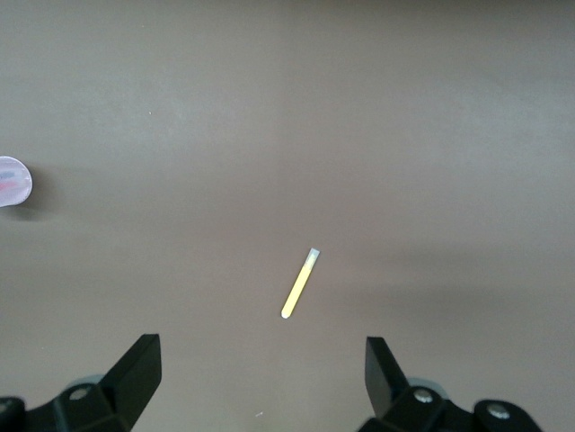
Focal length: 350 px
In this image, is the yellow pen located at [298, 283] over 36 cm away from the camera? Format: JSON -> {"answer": true}
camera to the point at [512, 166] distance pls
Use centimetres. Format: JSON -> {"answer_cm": 57}
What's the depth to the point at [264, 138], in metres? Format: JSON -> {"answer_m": 0.57}
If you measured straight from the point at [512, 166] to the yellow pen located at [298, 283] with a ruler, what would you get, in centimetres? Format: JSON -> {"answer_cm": 40}
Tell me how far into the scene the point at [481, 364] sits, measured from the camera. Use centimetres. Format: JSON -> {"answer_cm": 62}
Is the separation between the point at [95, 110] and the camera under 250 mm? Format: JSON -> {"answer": false}
